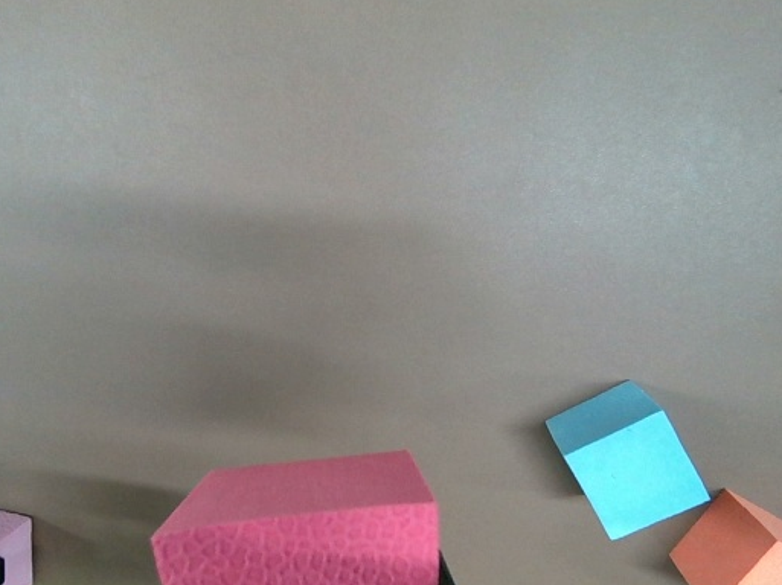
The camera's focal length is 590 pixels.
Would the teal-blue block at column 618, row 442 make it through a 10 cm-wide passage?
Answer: Yes.
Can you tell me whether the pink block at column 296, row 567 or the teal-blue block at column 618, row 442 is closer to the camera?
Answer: The pink block.
